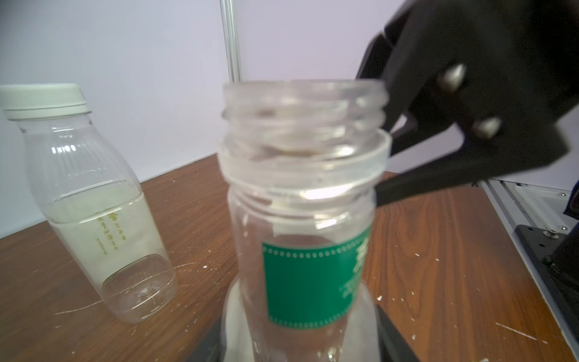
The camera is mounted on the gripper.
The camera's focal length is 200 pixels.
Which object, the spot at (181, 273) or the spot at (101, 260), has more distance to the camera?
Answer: The spot at (181, 273), I'd say.
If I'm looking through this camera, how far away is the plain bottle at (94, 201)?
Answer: Depth: 0.153 m.
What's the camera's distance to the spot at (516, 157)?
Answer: Its depth is about 0.069 m.
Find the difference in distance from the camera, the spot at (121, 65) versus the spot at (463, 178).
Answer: 0.345 m, approximately.
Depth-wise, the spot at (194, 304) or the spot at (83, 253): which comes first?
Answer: It's the spot at (83, 253).
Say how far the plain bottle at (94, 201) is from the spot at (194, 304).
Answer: approx 0.136 m
